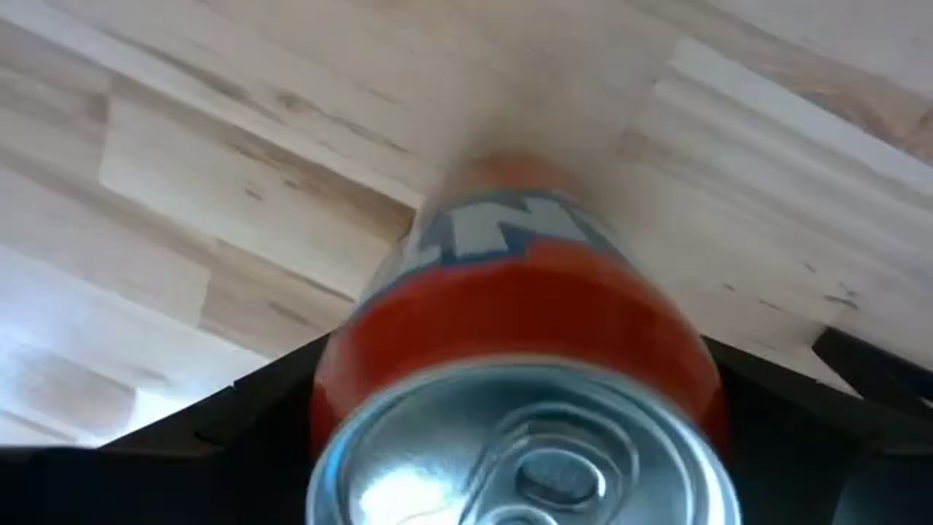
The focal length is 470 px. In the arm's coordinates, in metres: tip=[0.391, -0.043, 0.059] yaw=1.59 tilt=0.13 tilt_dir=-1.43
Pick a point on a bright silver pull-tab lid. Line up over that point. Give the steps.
Bright silver pull-tab lid: at (516, 444)
Spot straight below the gripper: (513, 349)
Offset right in the picture ≈ 0.002 m
Offset up in the picture ≈ 0.009 m (measured in the arm's xy plane; from this camera angle, the point appears below the landing spot)
Picture right, in the arm's axes = (cos(yaw), sin(yaw)) = (cos(1.59), sin(1.59)) = (-0.019, 1.000)
Picture up, in the arm's axes = (-sin(yaw), cos(yaw)) = (-1.000, -0.019)
Move = offset right × picture right + offset up × picture up = 0.002 × (-0.019, 1.000) + 0.009 × (-1.000, -0.019) = (-0.009, 0.002) m
New position = tip + move = (0.391, -0.043) + (-0.009, 0.002) = (0.382, -0.041) m
Length of the move = √((-0.009)² + 0.002²) = 0.009 m
Lined up to begin with (within 0.02 m)? 0.009 < 0.02, so yes
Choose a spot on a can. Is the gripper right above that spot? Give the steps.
Can: at (516, 401)
Spot straight below the gripper: (513, 349)
Offset right in the picture ≈ 0.002 m
Offset up in the picture ≈ 0.017 m (measured in the arm's xy plane; from this camera angle, the point appears below the landing spot)
Picture right, in the arm's axes = (cos(yaw), sin(yaw)) = (cos(1.59), sin(1.59)) = (-0.019, 1.000)
Picture up, in the arm's axes = (-sin(yaw), cos(yaw)) = (-1.000, -0.019)
Move = offset right × picture right + offset up × picture up = 0.002 × (-0.019, 1.000) + 0.017 × (-1.000, -0.019) = (-0.017, 0.002) m
New position = tip + move = (0.391, -0.043) + (-0.017, 0.002) = (0.374, -0.041) m
Length of the move = √((-0.017)² + 0.002²) = 0.017 m
Lined up (within 0.02 m)? 0.017 < 0.02, so yes
